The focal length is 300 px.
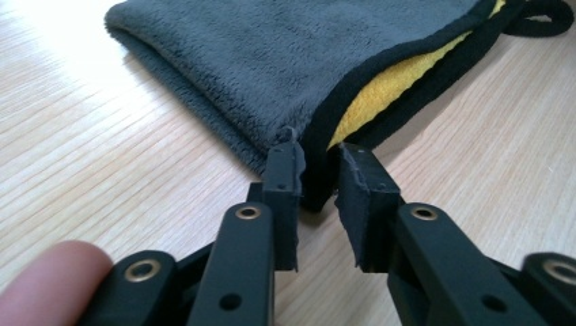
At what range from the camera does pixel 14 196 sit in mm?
117

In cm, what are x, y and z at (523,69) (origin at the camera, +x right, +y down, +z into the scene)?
(13.6, -5.4, 16.9)

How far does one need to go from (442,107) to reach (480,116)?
19mm

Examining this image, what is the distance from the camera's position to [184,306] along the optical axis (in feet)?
0.202

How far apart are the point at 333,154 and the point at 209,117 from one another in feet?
0.213

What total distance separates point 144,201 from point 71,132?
2.09 inches

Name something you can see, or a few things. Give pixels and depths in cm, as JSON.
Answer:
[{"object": "folded cloth", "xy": [284, 60], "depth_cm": 13.5}]

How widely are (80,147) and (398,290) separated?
13.8cm

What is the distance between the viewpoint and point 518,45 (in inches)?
7.10

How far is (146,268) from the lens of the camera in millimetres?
60

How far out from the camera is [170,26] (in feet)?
0.467

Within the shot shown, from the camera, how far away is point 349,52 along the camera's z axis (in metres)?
0.143

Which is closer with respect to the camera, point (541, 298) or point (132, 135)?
point (541, 298)

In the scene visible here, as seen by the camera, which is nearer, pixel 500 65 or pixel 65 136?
pixel 65 136

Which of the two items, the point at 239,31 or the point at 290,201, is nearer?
the point at 290,201

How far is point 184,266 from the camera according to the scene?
66 millimetres

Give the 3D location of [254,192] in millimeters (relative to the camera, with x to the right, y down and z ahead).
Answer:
(-10, 9, 89)

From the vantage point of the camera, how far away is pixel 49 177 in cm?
12.2
